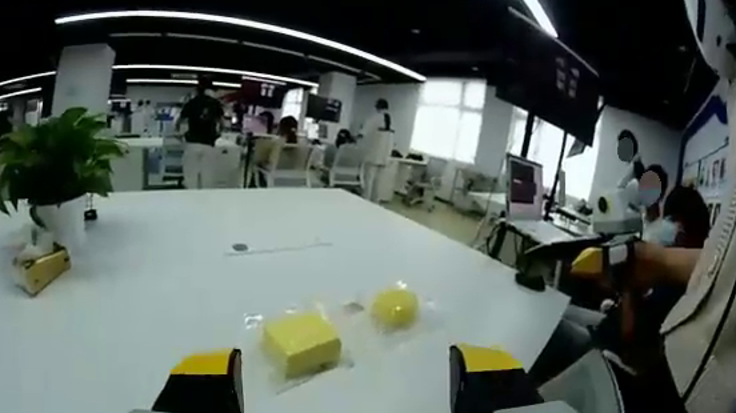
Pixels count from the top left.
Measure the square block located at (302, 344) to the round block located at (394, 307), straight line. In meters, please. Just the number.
0.182

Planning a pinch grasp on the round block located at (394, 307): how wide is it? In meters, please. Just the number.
0.079

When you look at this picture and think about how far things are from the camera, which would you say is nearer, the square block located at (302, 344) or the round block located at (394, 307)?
square block

